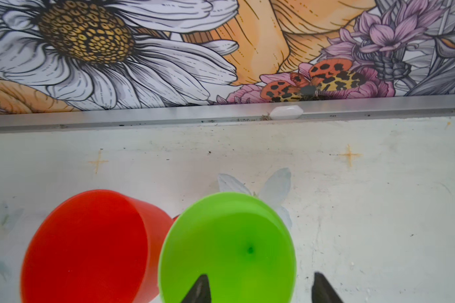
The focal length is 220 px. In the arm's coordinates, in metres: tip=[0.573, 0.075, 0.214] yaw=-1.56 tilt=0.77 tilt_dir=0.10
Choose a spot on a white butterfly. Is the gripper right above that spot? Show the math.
White butterfly: at (274, 192)
Going straight down, the gripper lands at: (271, 250)
Gap right in the image ≈ 0.006 m
Gap up in the image ≈ 0.071 m
Image right, in the arm's axes = (cos(yaw), sin(yaw)) = (cos(-1.56), sin(-1.56)) = (0.011, -1.000)
Image up, in the arm's axes = (-sin(yaw), cos(yaw)) = (1.000, 0.011)
Move = gap right × image right + gap up × image up = 0.006 × (0.011, -1.000) + 0.071 × (1.000, 0.011) = (0.071, -0.005) m
New position = tip + move = (0.573, 0.075) + (0.071, -0.005) = (0.644, 0.070) m
Distance to move = √(0.071² + (-0.005)²) = 0.071 m
Lined up (within 0.02 m)? 0.071 ≥ 0.02, so no
